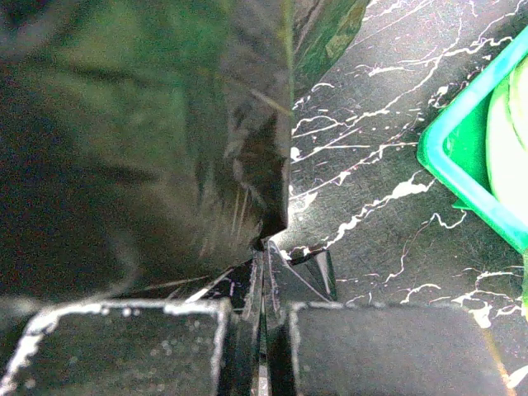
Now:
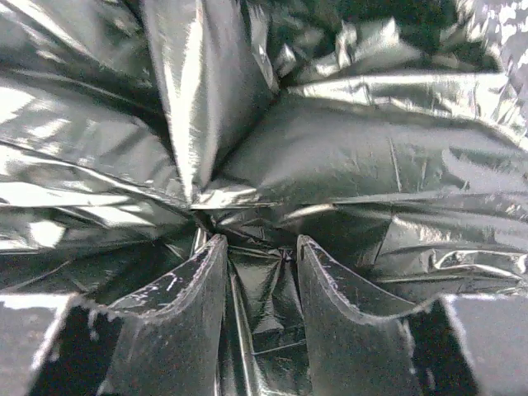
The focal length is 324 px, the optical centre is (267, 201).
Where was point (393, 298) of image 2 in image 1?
on the gripper
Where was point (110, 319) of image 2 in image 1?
on the gripper
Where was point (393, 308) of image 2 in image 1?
on the gripper
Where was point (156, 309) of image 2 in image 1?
on the gripper
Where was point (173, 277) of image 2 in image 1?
on the gripper
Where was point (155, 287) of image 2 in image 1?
on the gripper
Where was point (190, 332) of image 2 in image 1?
on the gripper
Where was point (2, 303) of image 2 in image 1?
on the gripper
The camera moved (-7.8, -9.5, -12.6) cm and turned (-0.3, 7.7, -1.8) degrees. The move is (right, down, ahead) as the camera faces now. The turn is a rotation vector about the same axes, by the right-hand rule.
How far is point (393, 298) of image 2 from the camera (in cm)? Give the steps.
Match in image 1: it moves with the camera, so can't triangulate
Depth by eye ≈ 7.8 cm
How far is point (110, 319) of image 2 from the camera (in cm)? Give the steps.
Match in image 1: it moves with the camera, so can't triangulate
Depth by eye ≈ 4.1 cm
